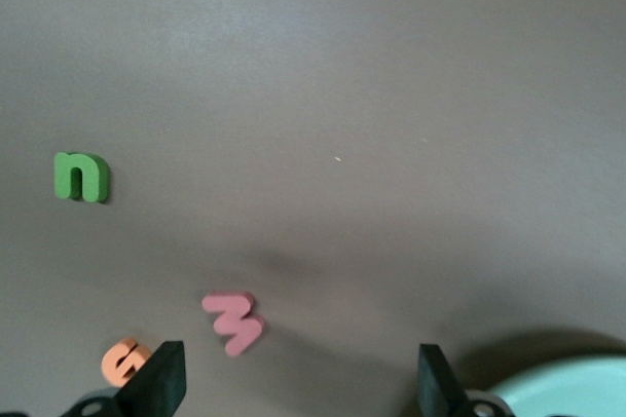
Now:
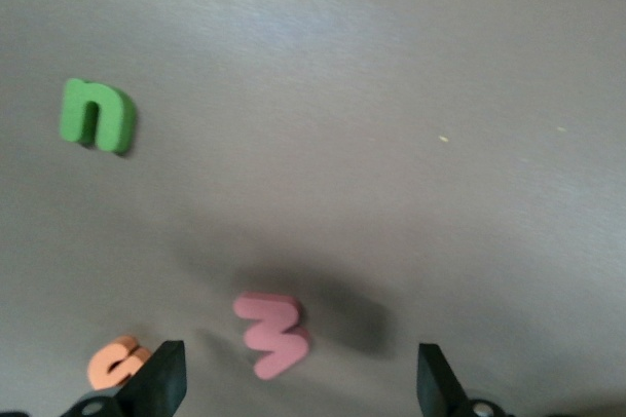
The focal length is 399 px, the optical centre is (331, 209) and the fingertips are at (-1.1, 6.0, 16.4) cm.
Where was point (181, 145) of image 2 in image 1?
[146, 189]
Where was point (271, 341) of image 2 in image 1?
[234, 326]
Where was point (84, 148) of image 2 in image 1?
[75, 201]
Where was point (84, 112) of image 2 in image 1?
[71, 176]
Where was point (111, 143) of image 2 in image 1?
[94, 196]
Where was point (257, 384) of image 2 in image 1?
[228, 361]
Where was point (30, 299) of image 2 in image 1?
[49, 320]
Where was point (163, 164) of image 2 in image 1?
[135, 205]
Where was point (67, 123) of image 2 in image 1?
[59, 186]
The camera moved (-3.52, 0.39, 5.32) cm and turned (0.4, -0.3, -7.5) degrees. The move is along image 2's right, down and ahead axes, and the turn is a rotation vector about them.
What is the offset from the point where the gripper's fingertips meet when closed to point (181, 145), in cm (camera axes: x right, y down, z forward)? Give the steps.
Same point in image 1: (146, 189)
Lens distortion: small
Corrected for the turn = (146, 189) rotated by (-0.4, 0.3, 7.5) degrees = (153, 168)
Disparity in x = 153 - 181 = -28 px
Pixels from centre = 153 - 331 = -178 px
Depth = (focal length * move right - pixels from centre * move ahead) / disparity = (399 * (-3.52) - (-178) * 5.32) / (-28) = (-1404.48 - (-946.96)) / (-28) = -457.52 / (-28) = 16.3 cm
Right of the camera = (x - centre x) * depth / focal length = (181 - 331) * 16.3 / 399 = -6.1 cm
Down from the camera = (y - centre y) * depth / focal length = (145 - 209) * 16.3 / 399 = -2.6 cm
From the fingertips = (right, down, depth) - fingertips = (-6.1, -2.6, 16.3) - (-1.1, 6.0, 16.4) = (-5.0, -8.6, -0.1) cm
Would closing now pinch that exact spot? no
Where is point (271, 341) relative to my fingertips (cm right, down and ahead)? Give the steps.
Same point in image 1: (234, 326)
Lens distortion: small
Corrected for the turn = (234, 326) rotated by (-0.4, 0.3, 7.5) degrees = (221, 315)
Disparity in x = 221 - 271 = -50 px
Pixels from centre = 221 - 331 = -110 px
Depth = (focal length * move right - pixels from centre * move ahead) / disparity = (399 * (-3.52) - (-110) * 5.32) / (-50) = (-1404.48 - (-585.2)) / (-50) = -819.28 / (-50) = 16.4 cm
Right of the camera = (x - centre x) * depth / focal length = (271 - 331) * 16.4 / 399 = -2.5 cm
Down from the camera = (y - centre y) * depth / focal length = (341 - 209) * 16.4 / 399 = 5.4 cm
From the fingertips = (right, down, depth) - fingertips = (-2.5, 5.4, 16.4) - (-1.1, 6.0, 16.4) = (-1.4, -0.6, 0.0) cm
Would closing now pinch that exact spot? yes
